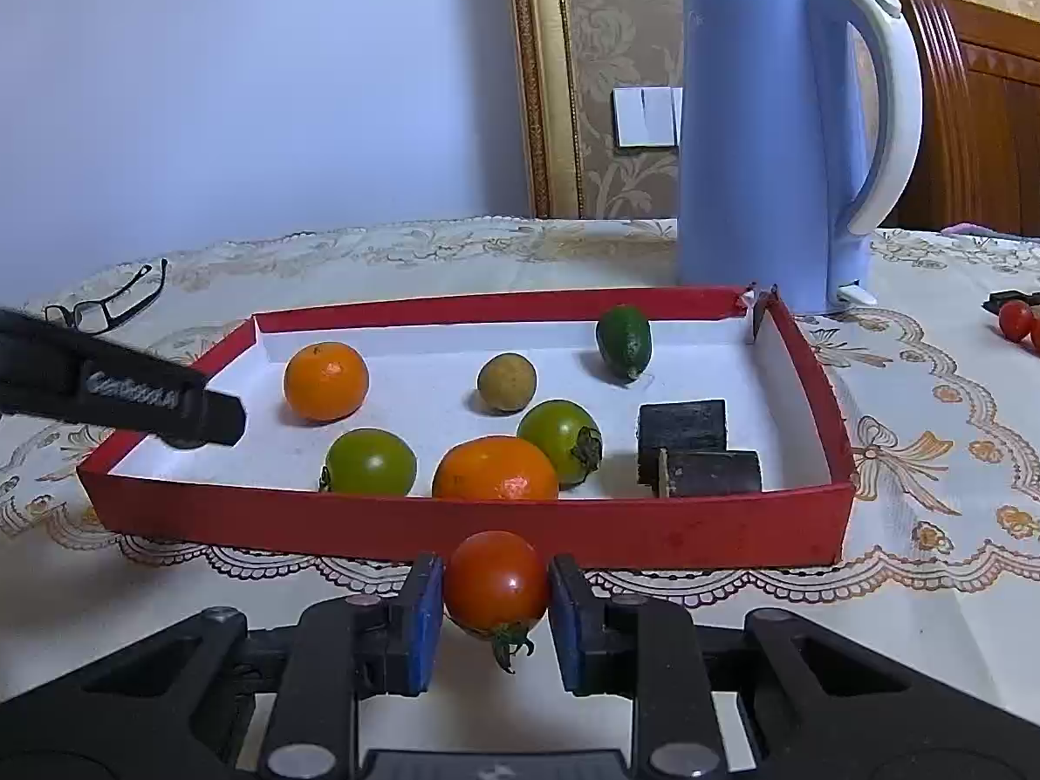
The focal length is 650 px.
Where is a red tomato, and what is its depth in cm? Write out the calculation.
Position in the image: (494, 578)
Endpoints: (465, 630), (538, 555)
Size in pixels = sqrt((538 - 465)^2 + (630 - 555)^2) = 105 px
True size ≈ 2.1 cm
Distance = focal length * true size / size in pixels = 650 * 2.1 / 105 = 13.0 cm
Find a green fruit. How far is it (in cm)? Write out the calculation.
Position in the image: (562, 427)
Endpoints: (537, 406), (593, 471)
Size in pixels = sqrt((593 - 537)^2 + (471 - 406)^2) = 86 px
True size ≈ 3.4 cm
Distance = focal length * true size / size in pixels = 650 * 3.4 / 86 = 25.7 cm
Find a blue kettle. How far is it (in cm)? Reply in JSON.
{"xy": [785, 203], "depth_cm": 37.9}
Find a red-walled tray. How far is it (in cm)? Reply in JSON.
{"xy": [145, 487], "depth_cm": 24.2}
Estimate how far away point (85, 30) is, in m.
0.881
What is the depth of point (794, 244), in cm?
38.9
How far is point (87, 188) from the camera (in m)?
1.021
